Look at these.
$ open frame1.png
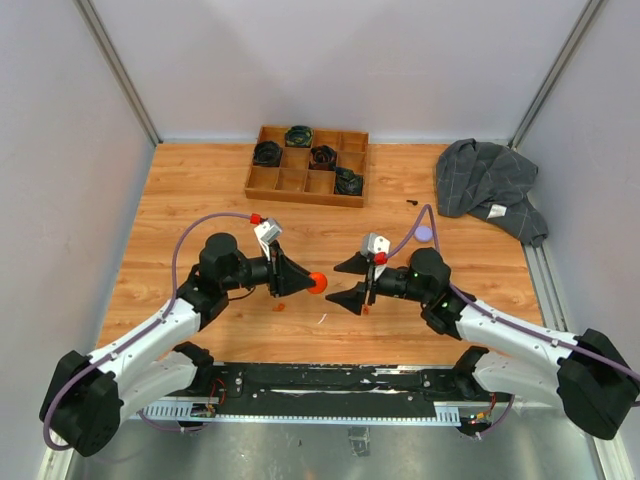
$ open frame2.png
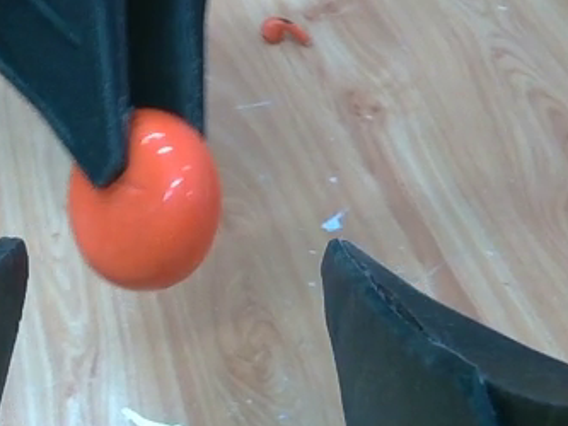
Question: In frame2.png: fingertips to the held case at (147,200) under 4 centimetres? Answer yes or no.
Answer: Yes

